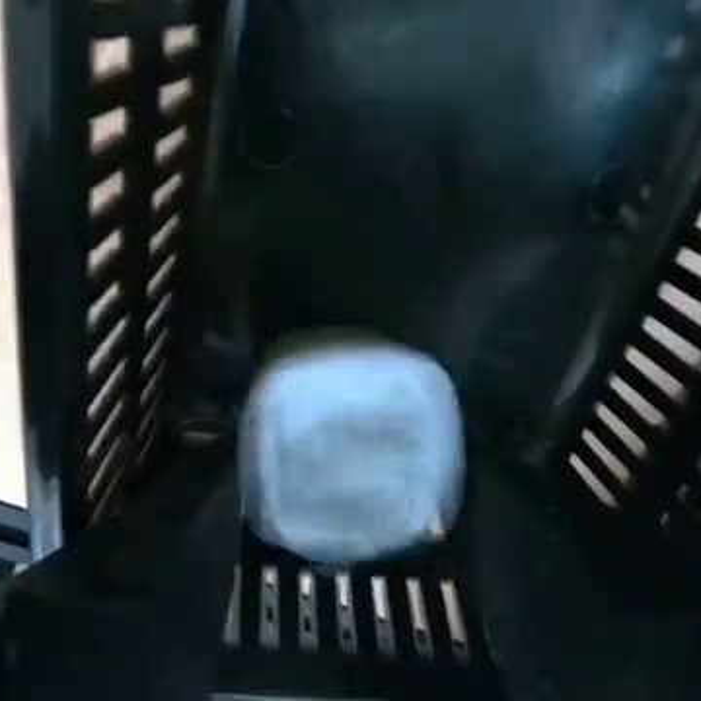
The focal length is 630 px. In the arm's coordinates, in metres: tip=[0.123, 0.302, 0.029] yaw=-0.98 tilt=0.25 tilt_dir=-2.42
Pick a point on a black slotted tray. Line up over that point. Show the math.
Black slotted tray: at (125, 293)
Spot straight below the gripper: (344, 461)
Error right in the image ≈ -0.034 m
Error up in the image ≈ 0.032 m
Image right, in the arm's axes = (cos(yaw), sin(yaw)) = (cos(-0.98), sin(-0.98)) = (0.557, -0.830)
Image up, in the arm's axes = (-sin(yaw), cos(yaw)) = (0.830, 0.557)
Move = error right × image right + error up × image up = -0.034 × (0.557, -0.830) + 0.032 × (0.830, 0.557) = (0.008, 0.046) m
Goal = tip + move = (0.123, 0.302) + (0.008, 0.046) = (0.131, 0.348) m
Length of the move = √(0.008² + 0.046²) = 0.047 m
Lined up before moving (within 0.02 m)? 0.047 ≥ 0.02, so no
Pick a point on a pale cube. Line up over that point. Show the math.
Pale cube: at (353, 458)
Spot straight below the gripper: (344, 461)
Error right in the image ≈ 0.000 m
Error up in the image ≈ 0.009 m
Image right, in the arm's axes = (cos(yaw), sin(yaw)) = (cos(-0.98), sin(-0.98)) = (0.557, -0.830)
Image up, in the arm's axes = (-sin(yaw), cos(yaw)) = (0.830, 0.557)
Move = error right × image right + error up × image up = 0.000 × (0.557, -0.830) + 0.009 × (0.830, 0.557) = (0.007, 0.005) m
Goal = tip + move = (0.123, 0.302) + (0.007, 0.005) = (0.130, 0.307) m
Length of the move = √(0.007² + 0.005²) = 0.009 m
Lined up before moving (within 0.02 m)? 0.009 < 0.02, so yes
